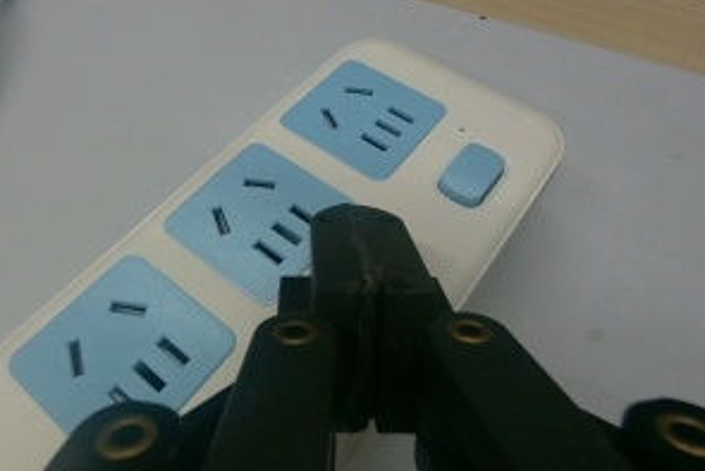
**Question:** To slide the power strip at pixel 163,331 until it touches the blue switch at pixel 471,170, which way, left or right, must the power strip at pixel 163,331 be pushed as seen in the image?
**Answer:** right

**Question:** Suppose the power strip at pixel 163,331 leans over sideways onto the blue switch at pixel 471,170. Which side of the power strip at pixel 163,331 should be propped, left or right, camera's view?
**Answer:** right

